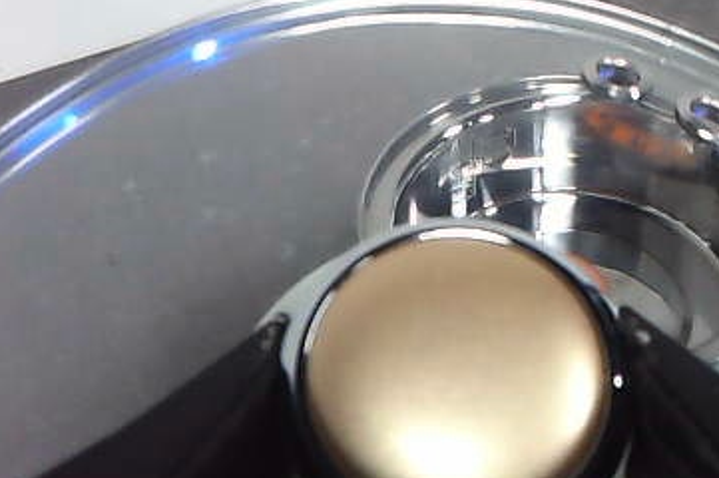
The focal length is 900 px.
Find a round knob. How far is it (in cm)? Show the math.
Position in the image: (455, 363)
Edge pixels: (316, 432), (597, 326)
Size in the image = √((597 − 316)² + (432 − 326)²) = 300 px
Actual size ≈ 3.6 cm
Distance from the camera = focal length × actual size / size in the image = 900 × 3.6 / 300 = 10.8 cm
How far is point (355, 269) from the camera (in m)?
0.114
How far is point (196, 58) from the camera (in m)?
0.220
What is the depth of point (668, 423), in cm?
10.0
